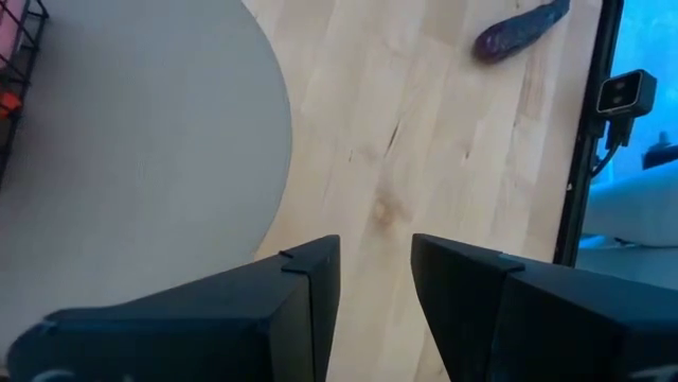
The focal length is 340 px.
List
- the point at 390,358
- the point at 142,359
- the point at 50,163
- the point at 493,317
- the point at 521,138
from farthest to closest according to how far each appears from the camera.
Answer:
the point at 521,138 > the point at 390,358 > the point at 50,163 > the point at 493,317 > the point at 142,359

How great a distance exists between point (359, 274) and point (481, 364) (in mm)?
270

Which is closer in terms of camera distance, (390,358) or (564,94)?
(390,358)

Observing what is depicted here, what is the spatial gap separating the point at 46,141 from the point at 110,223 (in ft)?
0.266

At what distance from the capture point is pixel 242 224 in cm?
30.8

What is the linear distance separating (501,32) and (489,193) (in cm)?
17.3

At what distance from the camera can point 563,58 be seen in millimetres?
426

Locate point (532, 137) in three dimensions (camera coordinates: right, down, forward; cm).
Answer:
(22.7, -6.8, 40.6)

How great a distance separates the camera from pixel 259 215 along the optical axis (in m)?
0.313

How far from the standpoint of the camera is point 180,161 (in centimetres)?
29.8

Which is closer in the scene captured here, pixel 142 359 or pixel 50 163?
pixel 142 359

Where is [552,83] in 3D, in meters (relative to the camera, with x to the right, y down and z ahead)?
(0.260, -0.137, 0.419)

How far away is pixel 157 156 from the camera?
293mm

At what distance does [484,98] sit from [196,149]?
1.024ft

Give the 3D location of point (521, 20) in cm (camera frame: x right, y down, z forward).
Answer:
(19.8, -19.1, 37.3)

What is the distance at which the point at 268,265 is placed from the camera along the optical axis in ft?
0.225

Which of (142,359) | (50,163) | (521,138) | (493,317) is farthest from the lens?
(521,138)

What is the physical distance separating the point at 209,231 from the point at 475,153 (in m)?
0.288

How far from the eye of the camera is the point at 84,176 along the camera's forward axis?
0.277 m

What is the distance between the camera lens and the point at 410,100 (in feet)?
1.193

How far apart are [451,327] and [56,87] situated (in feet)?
1.128

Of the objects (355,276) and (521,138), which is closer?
(355,276)

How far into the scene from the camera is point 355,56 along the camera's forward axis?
0.349 meters
